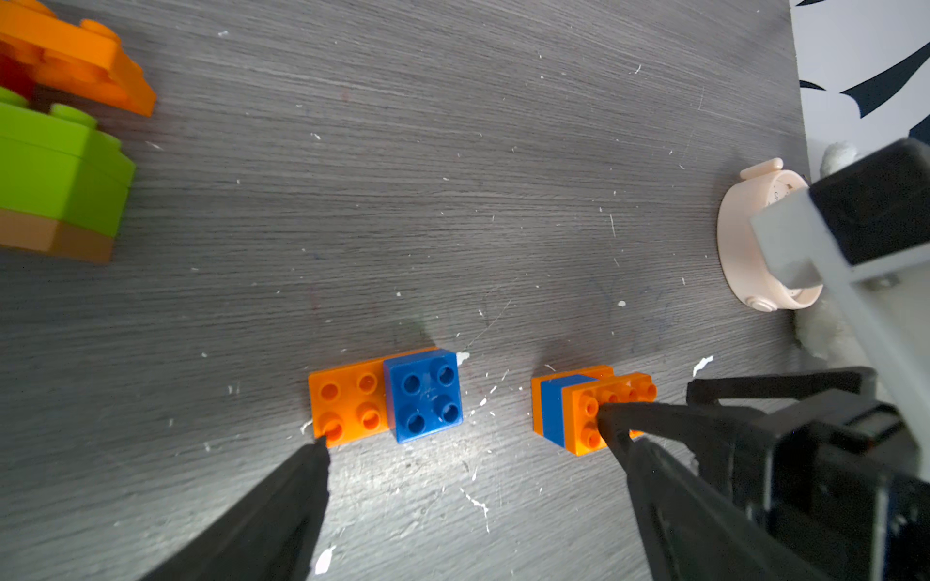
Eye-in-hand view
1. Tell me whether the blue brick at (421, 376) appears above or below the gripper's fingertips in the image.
above
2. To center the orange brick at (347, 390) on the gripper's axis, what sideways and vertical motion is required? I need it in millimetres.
left 57 and down 21
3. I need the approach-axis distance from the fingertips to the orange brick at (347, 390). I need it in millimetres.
49
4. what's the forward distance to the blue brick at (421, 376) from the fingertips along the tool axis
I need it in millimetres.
48
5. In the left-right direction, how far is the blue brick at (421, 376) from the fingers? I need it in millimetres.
left 22
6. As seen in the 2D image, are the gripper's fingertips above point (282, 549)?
yes
